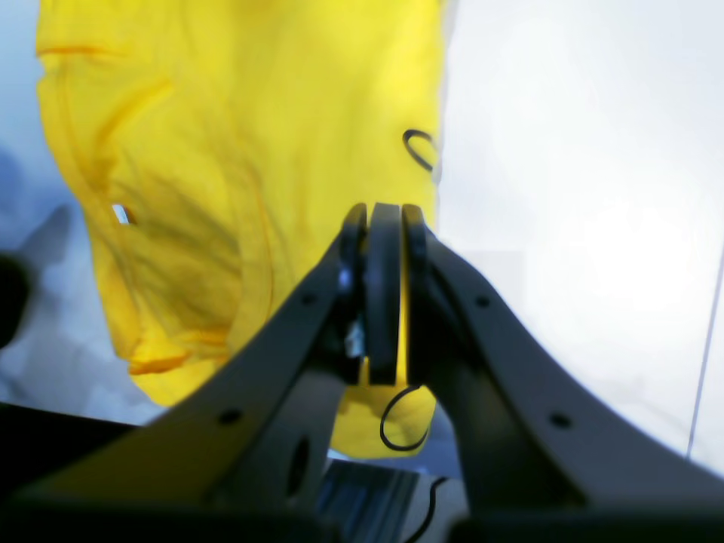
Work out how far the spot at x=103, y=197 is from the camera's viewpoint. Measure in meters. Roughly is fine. 0.24 meters, roughly.
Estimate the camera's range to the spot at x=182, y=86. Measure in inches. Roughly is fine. It's roughly 9 inches from the lens.
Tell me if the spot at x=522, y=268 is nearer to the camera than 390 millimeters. yes
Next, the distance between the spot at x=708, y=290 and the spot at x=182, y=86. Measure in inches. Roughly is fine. 11 inches
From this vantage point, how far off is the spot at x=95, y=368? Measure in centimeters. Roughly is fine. It's about 31 centimeters away.
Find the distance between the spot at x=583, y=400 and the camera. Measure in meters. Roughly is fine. Roughly 0.06 meters from the viewpoint.
